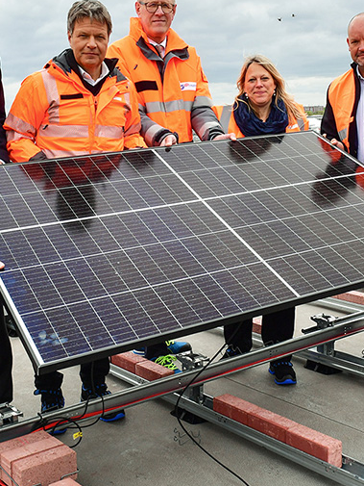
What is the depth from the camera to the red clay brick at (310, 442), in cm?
396.5
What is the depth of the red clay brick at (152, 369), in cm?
527.3
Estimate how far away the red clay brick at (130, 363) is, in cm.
556.2
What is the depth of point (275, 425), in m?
4.297
